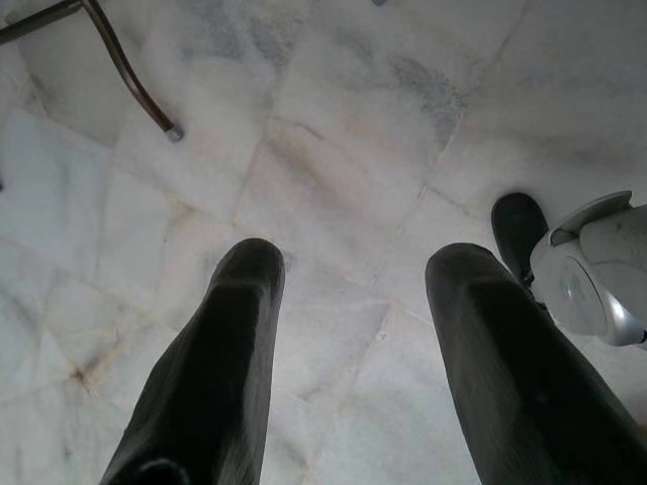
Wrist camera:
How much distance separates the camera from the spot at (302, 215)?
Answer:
68.3cm
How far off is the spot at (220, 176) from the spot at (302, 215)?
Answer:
16.1cm
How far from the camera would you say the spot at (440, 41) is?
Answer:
59.2cm
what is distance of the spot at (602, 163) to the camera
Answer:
55.9cm
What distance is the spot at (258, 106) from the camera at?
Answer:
67.9cm
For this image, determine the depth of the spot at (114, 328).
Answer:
84.8cm
